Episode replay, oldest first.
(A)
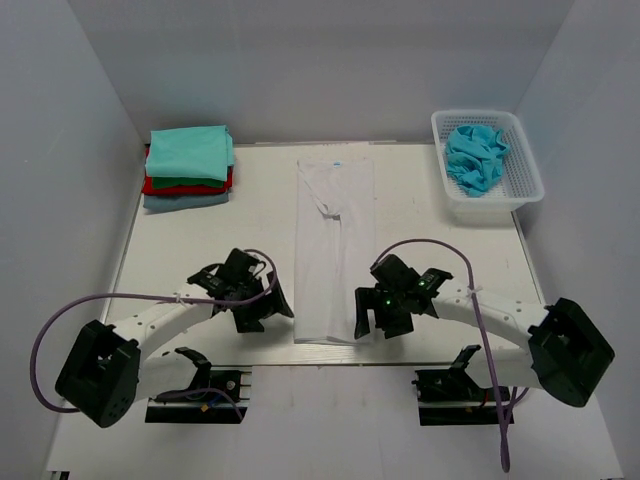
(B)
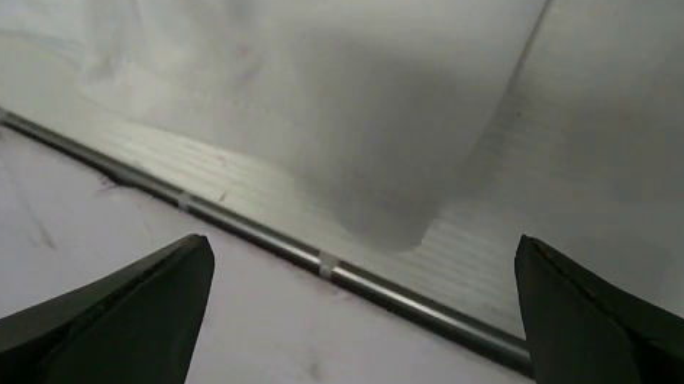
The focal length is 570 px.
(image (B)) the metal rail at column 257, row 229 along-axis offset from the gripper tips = 4.1cm
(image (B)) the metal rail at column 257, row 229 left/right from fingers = left 4.3cm
